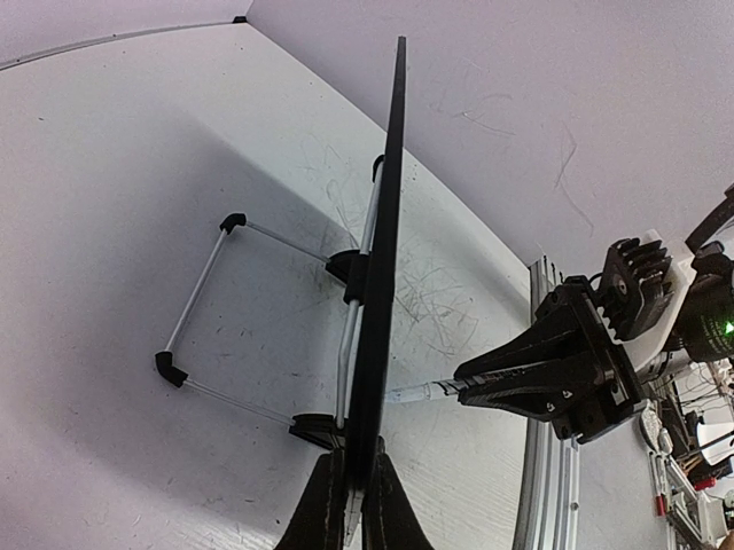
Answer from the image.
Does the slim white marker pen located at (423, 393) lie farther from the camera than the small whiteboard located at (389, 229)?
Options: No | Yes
Yes
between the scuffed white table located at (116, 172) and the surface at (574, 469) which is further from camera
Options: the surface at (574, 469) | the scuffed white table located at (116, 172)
the surface at (574, 469)
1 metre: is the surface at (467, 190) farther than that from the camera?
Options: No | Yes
No
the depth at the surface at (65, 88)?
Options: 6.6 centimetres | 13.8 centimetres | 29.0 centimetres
29.0 centimetres
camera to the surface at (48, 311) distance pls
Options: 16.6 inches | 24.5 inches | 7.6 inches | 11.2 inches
7.6 inches
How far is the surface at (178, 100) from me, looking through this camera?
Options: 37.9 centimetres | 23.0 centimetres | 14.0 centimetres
37.9 centimetres
